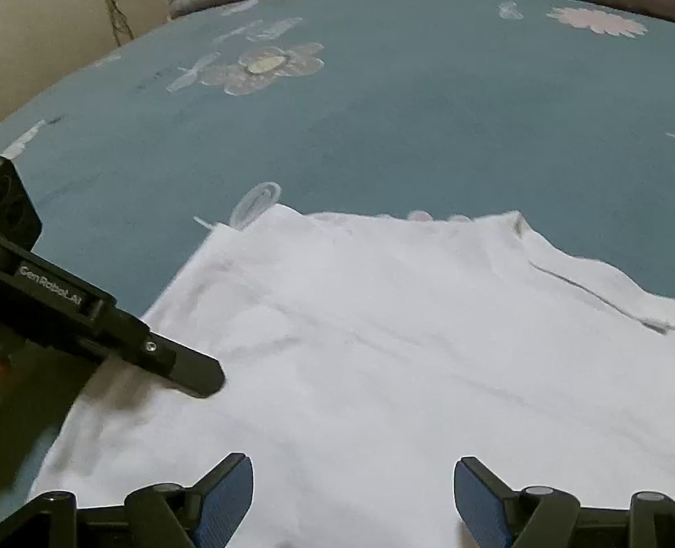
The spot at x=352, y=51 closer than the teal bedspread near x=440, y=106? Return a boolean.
false
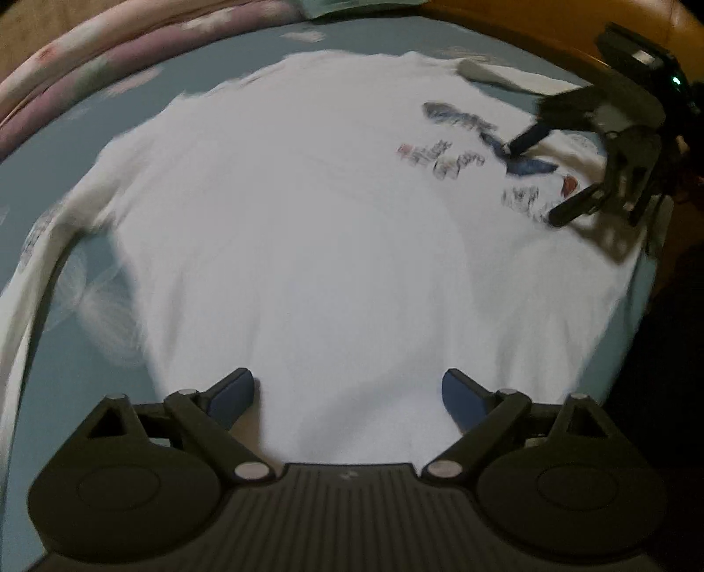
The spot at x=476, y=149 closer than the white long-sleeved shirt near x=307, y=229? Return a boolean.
false
